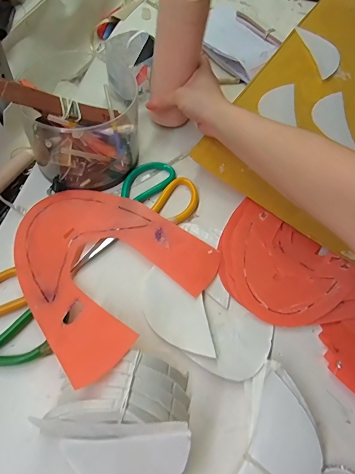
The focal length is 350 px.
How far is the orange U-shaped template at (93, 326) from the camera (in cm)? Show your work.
Edges: (66, 376), (215, 249)
Actual size ≈ 22.3 cm
Size in pixels = √((215 − 66)² + (376 − 249)²) = 196 px
Distance from the camera = focal length × actual size / size in pixels = 350 × 22.3 / 196 = 39.8 cm
